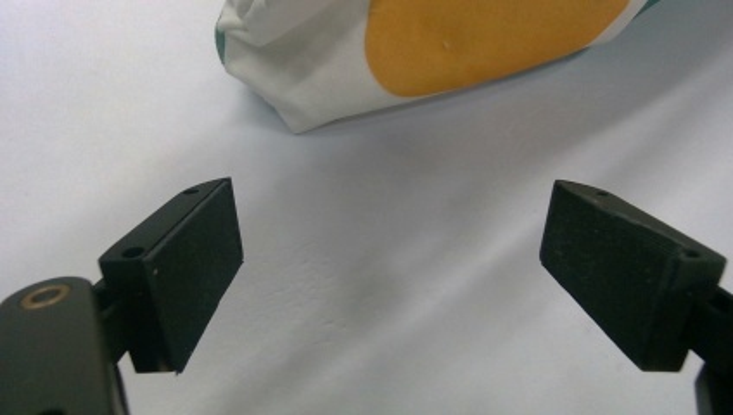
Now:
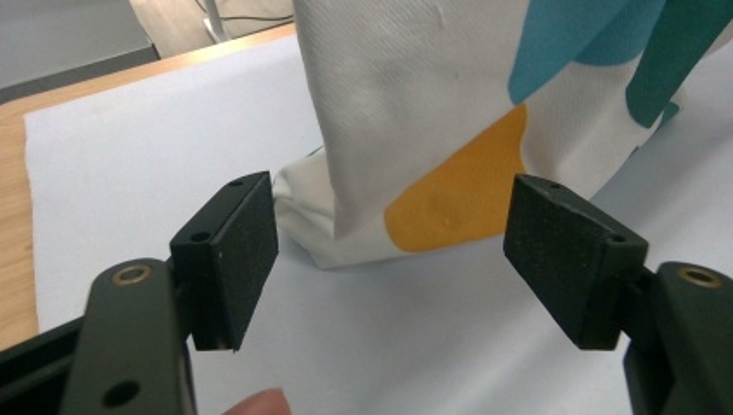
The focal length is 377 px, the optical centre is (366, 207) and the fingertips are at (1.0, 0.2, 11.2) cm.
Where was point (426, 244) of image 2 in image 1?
[422, 82]
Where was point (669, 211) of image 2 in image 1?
out of view
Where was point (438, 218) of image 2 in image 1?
[434, 41]
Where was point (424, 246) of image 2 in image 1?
[420, 85]
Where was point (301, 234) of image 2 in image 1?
[263, 83]
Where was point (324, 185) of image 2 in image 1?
[280, 3]
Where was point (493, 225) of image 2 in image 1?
[509, 44]
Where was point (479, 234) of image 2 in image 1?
[493, 60]
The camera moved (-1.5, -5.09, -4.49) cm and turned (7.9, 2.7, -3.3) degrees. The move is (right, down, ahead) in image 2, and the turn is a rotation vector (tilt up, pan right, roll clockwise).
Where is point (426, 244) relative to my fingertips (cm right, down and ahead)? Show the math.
Match in image 1: (422, 82)
Lens distortion: small
With the camera's turn undone = (422, 82) rotated by (-7.9, -2.7, 3.3) degrees = (408, 141)
Disparity in y = 141 - 244 = -103 px
Pixels from centre = 141 - 207 = -66 px
Depth = (focal length · move down - pixels from centre · move ahead) / disparity = (377 · (-5.09) - (-66) · (-4.49)) / (-103) = (-1918.93 - 296.34) / (-103) = -2215.27 / (-103) = 21.5 cm
Right of the camera = (x - centre x) · depth / focal length = (426 - 366) · 21.5 / 377 = 3.4 cm
Down from the camera = (y - centre y) · depth / focal length = (244 - 207) · 21.5 / 377 = 2.1 cm
Offset = (right, down, depth) - fingertips = (3.4, 2.1, 21.5) - (1.0, 0.2, 11.2) = (2.4, 1.9, 10.3) cm
Between the fingers? no
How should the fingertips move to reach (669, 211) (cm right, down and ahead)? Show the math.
Match in image 1: out of view, so can't triangulate
Depth by eye ≈ 26.6 cm
Right of the camera ≈ 21.7 cm
Down from the camera ≈ 0.3 cm
Offset = (right, down, depth) - fingertips = (21.7, 0.3, 26.6) - (1.0, 0.2, 11.2) = (20.7, 0.1, 15.4) cm
Between the fingers? no
